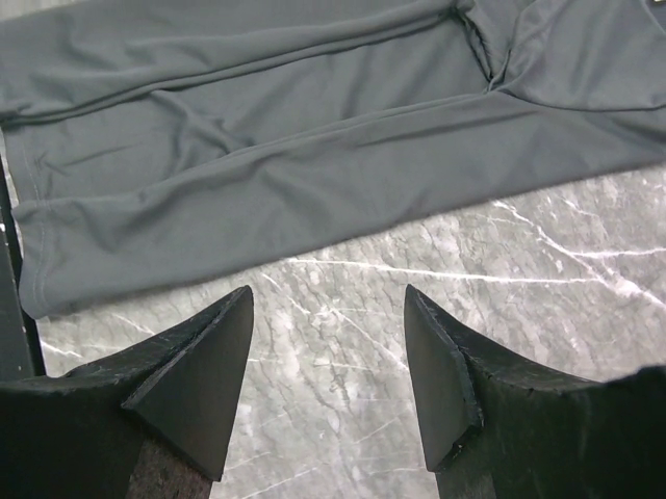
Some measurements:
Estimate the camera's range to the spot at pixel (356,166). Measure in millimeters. It's 311 millimeters away.
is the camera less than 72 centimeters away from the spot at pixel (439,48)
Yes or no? Yes
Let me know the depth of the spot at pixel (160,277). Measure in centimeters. Somewhere near 30.3 centimeters.
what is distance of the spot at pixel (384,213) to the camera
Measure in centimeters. Looks like 30.9 centimeters.
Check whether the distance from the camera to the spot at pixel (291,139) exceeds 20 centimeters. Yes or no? Yes
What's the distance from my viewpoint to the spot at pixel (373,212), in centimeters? 30.8 centimeters.
